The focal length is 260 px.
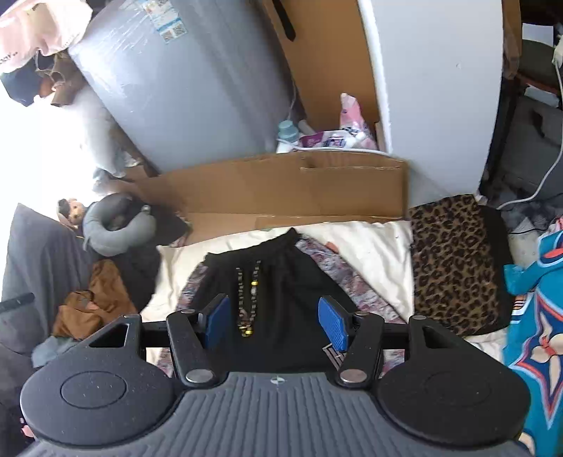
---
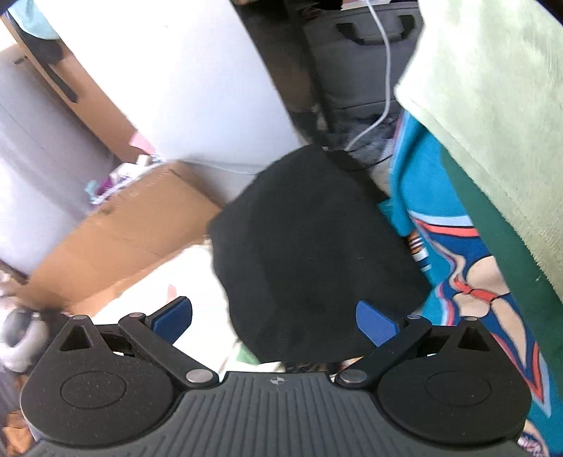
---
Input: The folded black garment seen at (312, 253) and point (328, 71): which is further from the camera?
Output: Point (328, 71).
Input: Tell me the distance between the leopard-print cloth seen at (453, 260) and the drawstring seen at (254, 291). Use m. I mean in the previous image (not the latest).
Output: 0.489 meters.
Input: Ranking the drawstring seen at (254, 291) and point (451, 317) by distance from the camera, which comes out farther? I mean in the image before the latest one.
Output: The drawstring seen at (254, 291).
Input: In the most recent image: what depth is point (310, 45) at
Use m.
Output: 0.494 meters.
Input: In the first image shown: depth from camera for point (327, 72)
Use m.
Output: 0.670 meters.
